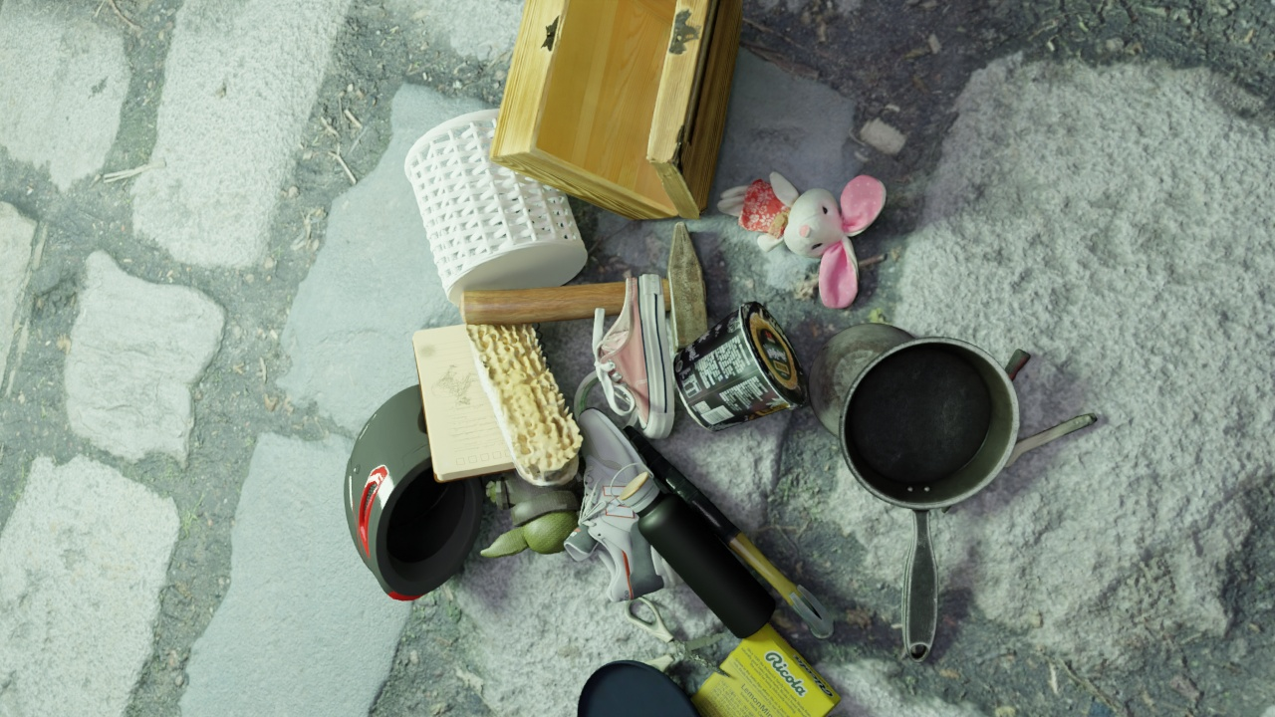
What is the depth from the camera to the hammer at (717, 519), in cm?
105.6
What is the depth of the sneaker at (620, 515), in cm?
107.7
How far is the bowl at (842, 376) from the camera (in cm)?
102.4
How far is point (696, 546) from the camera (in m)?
0.992
